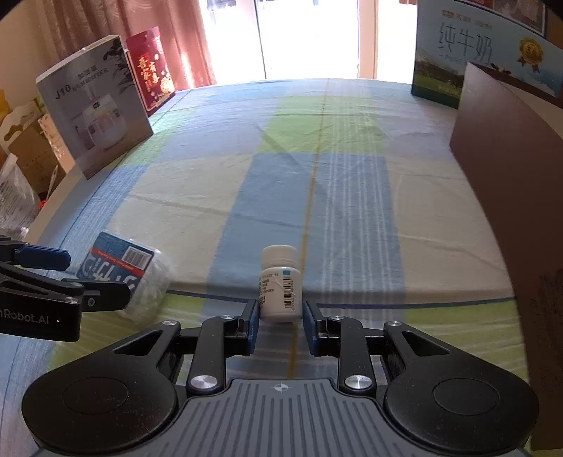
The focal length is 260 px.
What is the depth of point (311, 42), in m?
1.129
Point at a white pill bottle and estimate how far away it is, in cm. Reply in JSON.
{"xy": [280, 288], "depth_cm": 13.5}
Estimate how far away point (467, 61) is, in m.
0.259
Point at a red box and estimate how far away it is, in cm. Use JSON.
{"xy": [150, 70], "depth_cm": 36.8}
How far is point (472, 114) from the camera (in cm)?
19.5
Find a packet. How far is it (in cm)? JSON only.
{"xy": [123, 264], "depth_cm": 17.3}
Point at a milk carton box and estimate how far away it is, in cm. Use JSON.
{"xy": [468, 56], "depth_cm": 25.2}
